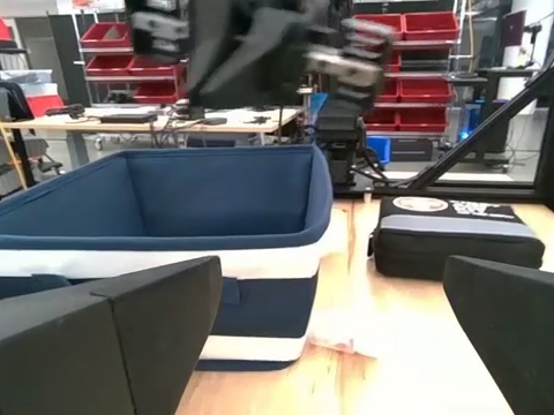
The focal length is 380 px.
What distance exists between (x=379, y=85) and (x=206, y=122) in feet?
5.93

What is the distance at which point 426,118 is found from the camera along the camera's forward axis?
11.741ft

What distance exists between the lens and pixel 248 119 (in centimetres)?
204.9

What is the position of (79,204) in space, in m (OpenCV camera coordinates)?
(-0.224, -0.003, 0.440)

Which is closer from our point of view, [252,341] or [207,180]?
[252,341]

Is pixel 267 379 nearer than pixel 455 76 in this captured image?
Yes

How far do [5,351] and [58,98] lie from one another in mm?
2859

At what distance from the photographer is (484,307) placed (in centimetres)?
8.5

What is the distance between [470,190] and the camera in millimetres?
657

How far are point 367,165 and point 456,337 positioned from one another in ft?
1.51

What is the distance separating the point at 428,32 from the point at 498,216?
3628 mm

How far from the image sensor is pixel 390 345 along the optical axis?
32.9 cm

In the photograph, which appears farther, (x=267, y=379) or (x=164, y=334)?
(x=267, y=379)

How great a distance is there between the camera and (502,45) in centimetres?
343.6

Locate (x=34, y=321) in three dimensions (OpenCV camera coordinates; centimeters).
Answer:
(-3.3, 1.5, 5.2)

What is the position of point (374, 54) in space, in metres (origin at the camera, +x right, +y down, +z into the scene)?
(0.064, -0.101, 0.242)

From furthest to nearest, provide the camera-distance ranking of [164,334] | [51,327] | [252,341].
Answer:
[252,341] → [164,334] → [51,327]

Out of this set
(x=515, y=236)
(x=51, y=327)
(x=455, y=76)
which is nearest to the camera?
(x=51, y=327)

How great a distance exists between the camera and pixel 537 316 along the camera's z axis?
0.228ft

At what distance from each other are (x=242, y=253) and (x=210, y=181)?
295mm

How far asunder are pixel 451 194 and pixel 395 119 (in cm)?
318.3

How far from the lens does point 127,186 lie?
0.54m

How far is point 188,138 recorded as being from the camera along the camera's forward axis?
7.053ft
